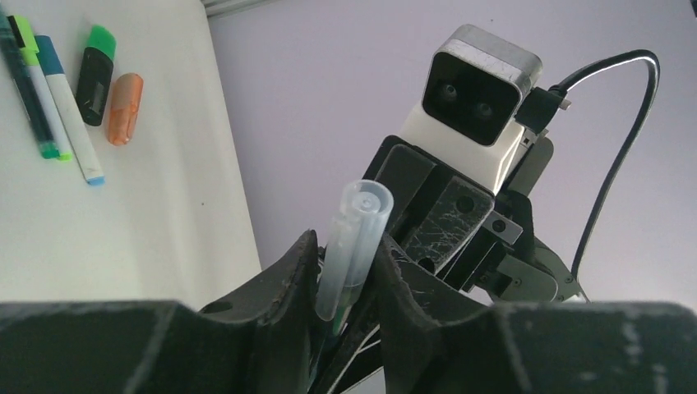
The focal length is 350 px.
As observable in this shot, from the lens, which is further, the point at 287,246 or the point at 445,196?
the point at 287,246

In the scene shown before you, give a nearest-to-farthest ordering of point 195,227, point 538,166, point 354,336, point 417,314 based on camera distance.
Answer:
1. point 417,314
2. point 354,336
3. point 538,166
4. point 195,227

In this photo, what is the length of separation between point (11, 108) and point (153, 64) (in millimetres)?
234

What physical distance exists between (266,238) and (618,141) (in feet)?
2.327

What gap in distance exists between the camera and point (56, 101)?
275mm

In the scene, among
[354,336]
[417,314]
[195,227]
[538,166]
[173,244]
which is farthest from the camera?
[195,227]

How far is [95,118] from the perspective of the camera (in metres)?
0.308

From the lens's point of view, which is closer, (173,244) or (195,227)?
(173,244)

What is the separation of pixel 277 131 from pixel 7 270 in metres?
0.543

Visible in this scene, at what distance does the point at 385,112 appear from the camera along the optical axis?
71.4 centimetres

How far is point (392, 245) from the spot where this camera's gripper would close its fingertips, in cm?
2.9

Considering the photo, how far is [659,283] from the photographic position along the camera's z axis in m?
0.656

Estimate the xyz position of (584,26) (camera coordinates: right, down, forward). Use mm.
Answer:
(471, -346, 703)

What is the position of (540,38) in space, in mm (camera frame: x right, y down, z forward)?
(383, -325, 706)

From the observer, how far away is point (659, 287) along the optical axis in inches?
25.79

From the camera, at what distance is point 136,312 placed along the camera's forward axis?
0.111 ft

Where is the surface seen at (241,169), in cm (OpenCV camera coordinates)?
(-22.2, -6.0, 71.8)

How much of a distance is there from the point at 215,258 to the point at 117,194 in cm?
18.4

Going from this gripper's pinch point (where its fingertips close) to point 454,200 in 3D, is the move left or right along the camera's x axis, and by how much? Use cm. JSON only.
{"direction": "right", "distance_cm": 4.7}

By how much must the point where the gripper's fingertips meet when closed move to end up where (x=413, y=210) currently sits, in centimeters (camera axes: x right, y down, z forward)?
(3.0, -1.2, 1.0)

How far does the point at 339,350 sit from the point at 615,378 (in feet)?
0.372

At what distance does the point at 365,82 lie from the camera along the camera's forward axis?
0.722m

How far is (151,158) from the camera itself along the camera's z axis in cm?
39.5

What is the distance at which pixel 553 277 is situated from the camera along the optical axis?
0.785 ft

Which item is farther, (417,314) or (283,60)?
(283,60)

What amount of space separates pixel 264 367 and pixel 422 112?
0.479ft

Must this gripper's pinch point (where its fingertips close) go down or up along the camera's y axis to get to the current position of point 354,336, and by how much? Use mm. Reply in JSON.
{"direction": "down", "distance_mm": 34}
